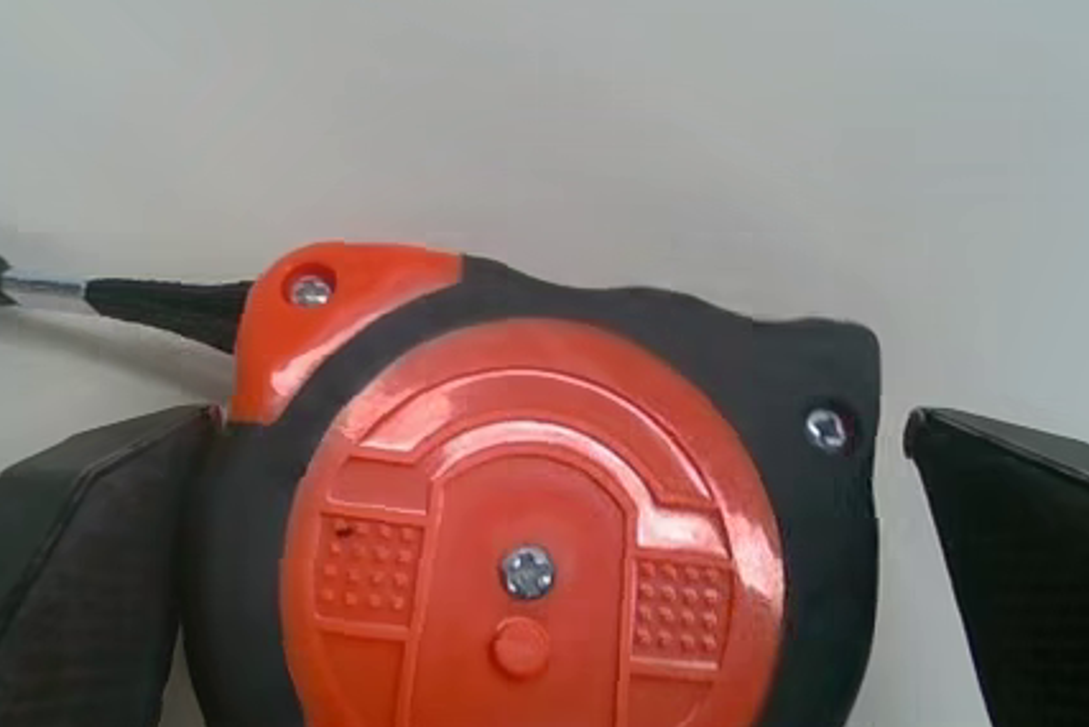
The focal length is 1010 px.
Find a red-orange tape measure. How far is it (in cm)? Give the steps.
Pixel: (524, 621)
Opposite edges: (198, 544), (864, 661)
Apparent span = sqrt((864 - 198)^2 + (661 - 544)^2) = 676 px
Actual span: about 5.6 cm
Distance = focal length * actual span / apparent span = 1010 * 5.6 / 676 = 8.4 cm
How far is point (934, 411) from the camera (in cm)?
9.8
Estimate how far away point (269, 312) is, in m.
0.089
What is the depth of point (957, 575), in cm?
9.2
